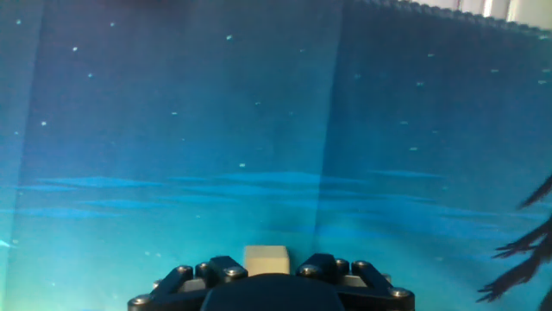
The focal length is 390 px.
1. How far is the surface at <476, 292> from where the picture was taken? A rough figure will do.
30 cm.
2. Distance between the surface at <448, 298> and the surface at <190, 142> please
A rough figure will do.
23 cm.
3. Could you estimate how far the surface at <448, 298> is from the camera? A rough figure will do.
30 cm.
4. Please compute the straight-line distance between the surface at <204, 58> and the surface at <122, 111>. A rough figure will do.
7 cm.
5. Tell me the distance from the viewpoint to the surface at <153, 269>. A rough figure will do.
29 cm.
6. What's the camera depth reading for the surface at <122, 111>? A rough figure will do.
28 cm.
